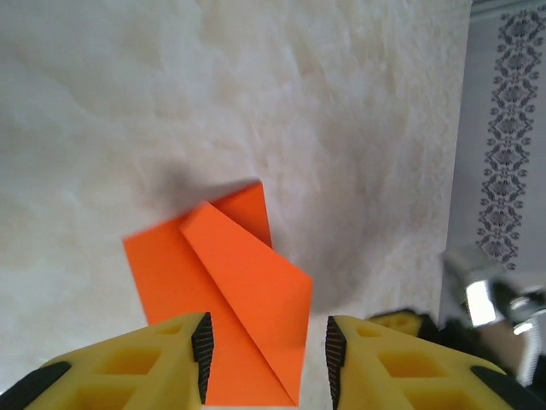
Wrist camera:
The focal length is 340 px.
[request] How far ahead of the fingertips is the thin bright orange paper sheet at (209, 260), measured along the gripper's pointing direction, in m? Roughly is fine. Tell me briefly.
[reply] Looks like 0.08 m.
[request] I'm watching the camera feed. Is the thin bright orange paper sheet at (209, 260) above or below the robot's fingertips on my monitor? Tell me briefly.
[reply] The thin bright orange paper sheet at (209, 260) appears above the robot's fingertips in the 2D image.
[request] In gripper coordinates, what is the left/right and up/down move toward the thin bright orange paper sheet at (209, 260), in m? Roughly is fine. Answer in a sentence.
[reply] Move the gripper 0.03 m left and 0.03 m down.
